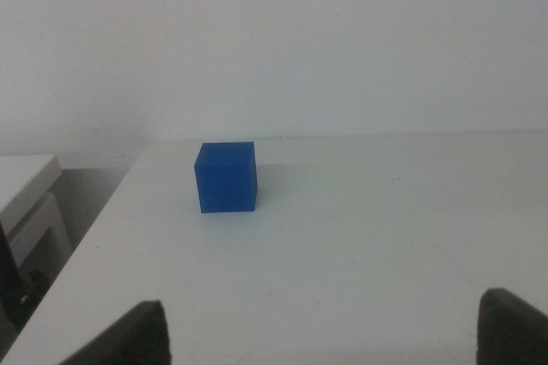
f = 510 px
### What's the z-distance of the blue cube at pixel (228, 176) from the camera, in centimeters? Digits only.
47.2

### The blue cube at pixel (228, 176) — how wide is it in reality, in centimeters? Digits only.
5.6

